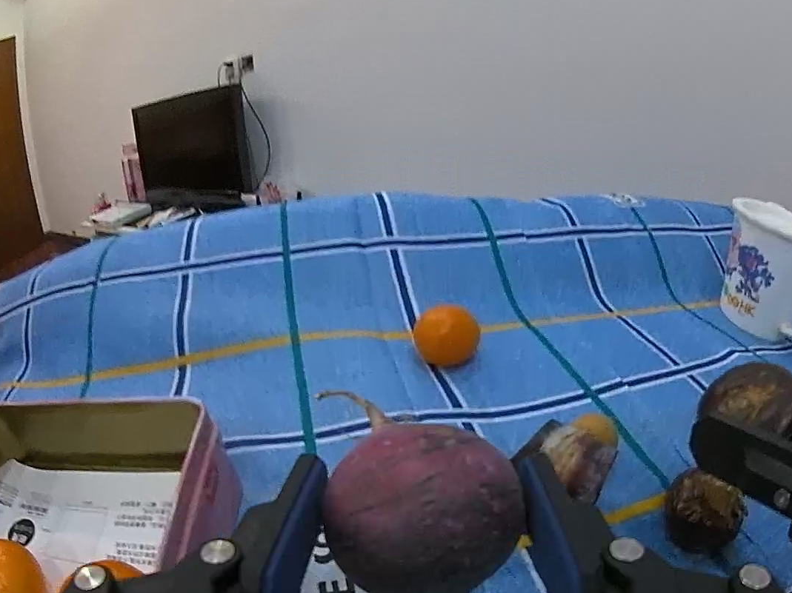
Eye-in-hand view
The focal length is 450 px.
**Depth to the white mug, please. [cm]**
25.9 cm

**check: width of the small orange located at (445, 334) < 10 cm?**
Yes

